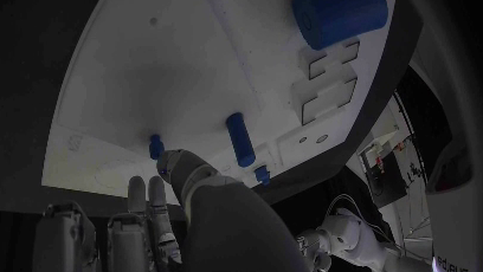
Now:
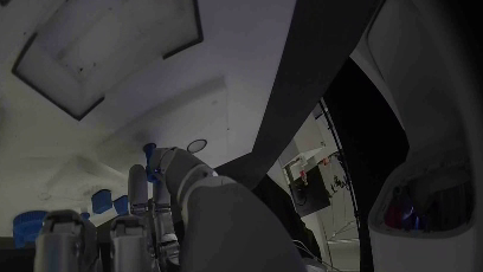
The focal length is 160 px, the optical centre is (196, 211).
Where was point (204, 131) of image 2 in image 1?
[327, 131]
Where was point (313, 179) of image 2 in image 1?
[389, 166]
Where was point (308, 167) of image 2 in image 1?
[383, 153]
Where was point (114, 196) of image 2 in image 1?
[263, 172]
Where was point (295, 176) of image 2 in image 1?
[371, 164]
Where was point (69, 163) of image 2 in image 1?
[261, 146]
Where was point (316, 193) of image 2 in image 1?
[393, 182]
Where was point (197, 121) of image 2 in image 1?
[327, 126]
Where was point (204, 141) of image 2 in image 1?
[326, 135]
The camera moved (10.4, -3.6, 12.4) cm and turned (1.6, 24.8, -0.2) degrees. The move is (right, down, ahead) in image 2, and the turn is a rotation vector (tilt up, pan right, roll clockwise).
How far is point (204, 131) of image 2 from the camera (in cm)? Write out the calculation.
Match in image 1: (327, 131)
Lens distortion: too large to triangulate
Depth by eye ≈ 14.3 cm
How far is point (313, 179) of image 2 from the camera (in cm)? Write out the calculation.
Match in image 1: (389, 166)
Lens distortion: too large to triangulate
Depth by eye ≈ 143.4 cm
